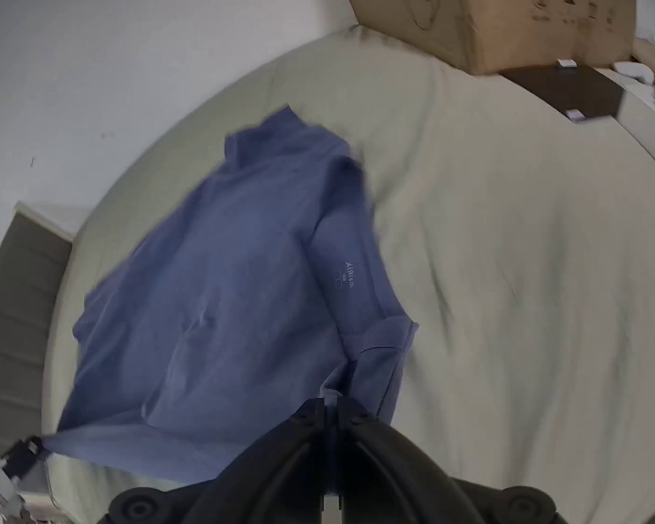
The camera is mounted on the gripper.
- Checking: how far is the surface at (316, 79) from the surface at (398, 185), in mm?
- 376mm.
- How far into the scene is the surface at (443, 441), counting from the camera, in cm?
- 14.6cm.
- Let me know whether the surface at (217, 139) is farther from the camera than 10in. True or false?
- True.
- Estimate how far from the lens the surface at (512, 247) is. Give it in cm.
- 19.0cm.
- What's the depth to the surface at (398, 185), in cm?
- 26.1cm.
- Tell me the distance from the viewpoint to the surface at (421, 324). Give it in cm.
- 19.2cm.
